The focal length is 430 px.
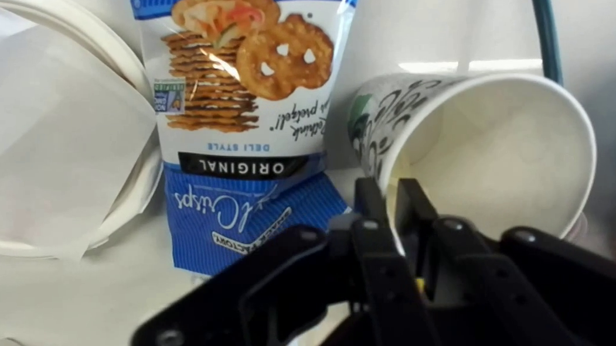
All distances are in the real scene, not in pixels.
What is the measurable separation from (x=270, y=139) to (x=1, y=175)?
0.15m

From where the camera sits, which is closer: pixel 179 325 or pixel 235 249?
pixel 179 325

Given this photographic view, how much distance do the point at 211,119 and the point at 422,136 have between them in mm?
137

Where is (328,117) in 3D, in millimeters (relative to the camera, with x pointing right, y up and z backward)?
(13, 34, -263)

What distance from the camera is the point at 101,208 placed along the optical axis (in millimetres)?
245

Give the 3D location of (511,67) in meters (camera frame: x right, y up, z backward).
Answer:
(0.128, 0.066, -0.268)

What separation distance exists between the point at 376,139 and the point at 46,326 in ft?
0.82

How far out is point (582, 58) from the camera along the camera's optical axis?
10.76 inches

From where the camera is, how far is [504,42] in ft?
0.86

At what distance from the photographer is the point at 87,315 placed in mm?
283

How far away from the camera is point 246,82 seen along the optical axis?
7.55 inches

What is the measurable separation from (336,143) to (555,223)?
0.13 metres

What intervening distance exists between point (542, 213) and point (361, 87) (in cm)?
11.9

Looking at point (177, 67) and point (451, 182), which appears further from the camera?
point (451, 182)

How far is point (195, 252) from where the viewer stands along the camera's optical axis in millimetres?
243

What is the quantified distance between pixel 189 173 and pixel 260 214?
1.59 inches

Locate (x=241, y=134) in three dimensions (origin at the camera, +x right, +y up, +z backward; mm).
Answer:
(-30, 17, -194)

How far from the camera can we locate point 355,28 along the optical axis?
24.6 cm

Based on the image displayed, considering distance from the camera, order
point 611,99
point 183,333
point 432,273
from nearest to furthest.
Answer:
point 183,333 → point 432,273 → point 611,99

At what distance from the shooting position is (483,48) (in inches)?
10.29

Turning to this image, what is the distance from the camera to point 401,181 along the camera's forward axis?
6.54 inches

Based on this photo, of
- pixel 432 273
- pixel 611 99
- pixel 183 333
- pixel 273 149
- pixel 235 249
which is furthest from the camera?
pixel 611 99

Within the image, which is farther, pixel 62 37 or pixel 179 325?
pixel 62 37
